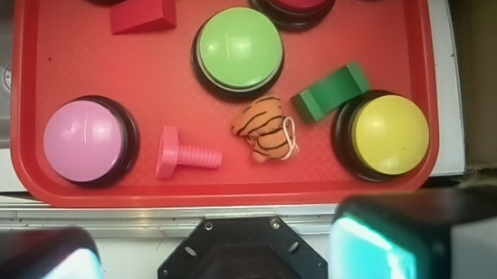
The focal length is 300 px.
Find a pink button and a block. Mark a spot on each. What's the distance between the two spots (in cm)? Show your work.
Pink button: at (86, 140), depth: about 24.6 cm
Block: at (147, 14), depth: about 26.8 cm
Offset across the image: about 12.3 cm
Depth offset = 26.8 - 24.6 = 2.2 cm
Straight-line distance = sqrt(offset across the image^2 + depth offset^2) = sqrt(12.3^2 + 2.2^2) = 12.5 cm
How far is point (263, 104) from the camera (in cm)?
25.6
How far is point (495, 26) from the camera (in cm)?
25.4
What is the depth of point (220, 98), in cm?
28.1
